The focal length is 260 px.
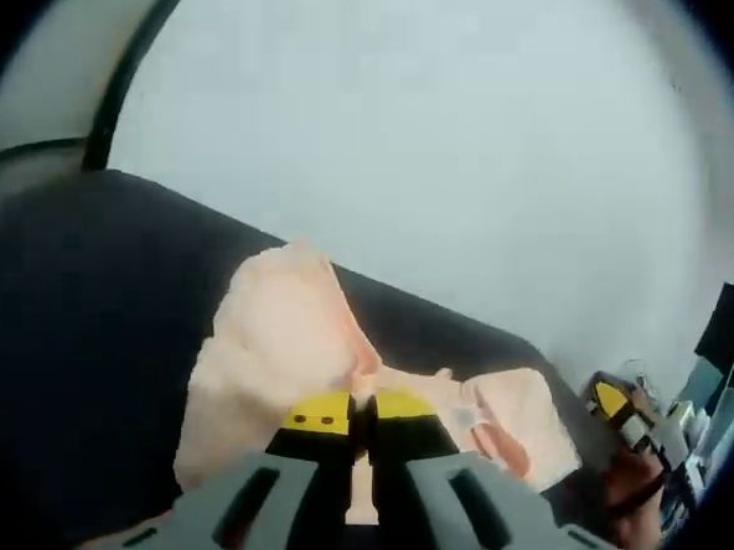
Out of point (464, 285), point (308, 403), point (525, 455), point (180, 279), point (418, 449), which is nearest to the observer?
point (418, 449)

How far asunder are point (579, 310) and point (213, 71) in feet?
3.752

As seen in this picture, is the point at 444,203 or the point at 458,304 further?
the point at 458,304

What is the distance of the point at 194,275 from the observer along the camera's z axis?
248 millimetres

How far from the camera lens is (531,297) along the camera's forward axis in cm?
59.1

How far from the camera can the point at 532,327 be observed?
0.637m

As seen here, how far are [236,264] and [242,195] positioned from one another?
7.68 inches

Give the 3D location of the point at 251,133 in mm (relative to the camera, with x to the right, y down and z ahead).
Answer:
(-211, -258, 396)

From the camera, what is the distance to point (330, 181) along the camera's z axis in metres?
0.448

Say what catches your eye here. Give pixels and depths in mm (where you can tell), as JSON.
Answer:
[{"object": "plain pale grey wall", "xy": [459, 160], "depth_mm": 445}, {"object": "pale peach cloth towel", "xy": [273, 358]}]

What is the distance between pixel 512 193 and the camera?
475 millimetres

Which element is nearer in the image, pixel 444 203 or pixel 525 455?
pixel 525 455

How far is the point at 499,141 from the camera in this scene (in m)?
0.430

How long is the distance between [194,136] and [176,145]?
4.7 centimetres

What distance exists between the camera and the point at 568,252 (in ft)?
1.777

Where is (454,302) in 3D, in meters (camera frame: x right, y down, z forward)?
(0.198, 0.063, 0.572)

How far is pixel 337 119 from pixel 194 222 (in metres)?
0.301

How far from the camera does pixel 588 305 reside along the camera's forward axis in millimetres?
628
